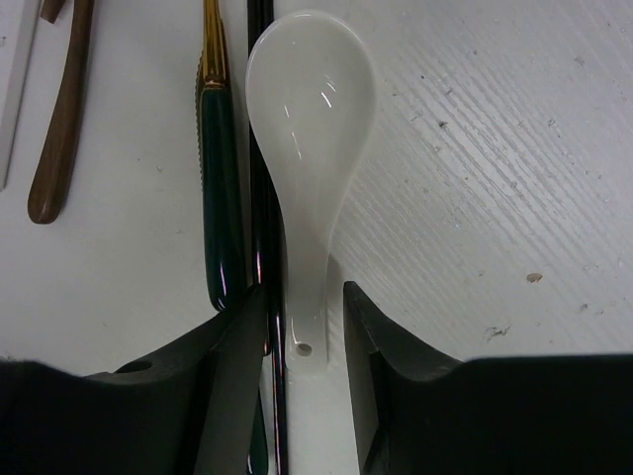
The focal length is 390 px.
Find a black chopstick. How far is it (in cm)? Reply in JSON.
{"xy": [259, 148], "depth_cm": 14.3}
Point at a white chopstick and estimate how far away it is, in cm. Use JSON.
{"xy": [15, 99], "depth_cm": 14.8}
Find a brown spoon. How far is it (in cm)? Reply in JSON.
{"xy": [64, 119], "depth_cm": 14.5}
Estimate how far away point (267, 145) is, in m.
0.140
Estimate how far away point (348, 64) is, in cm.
13.3
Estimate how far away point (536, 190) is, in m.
0.143
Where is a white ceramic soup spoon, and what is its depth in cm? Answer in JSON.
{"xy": [309, 119], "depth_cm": 13.8}
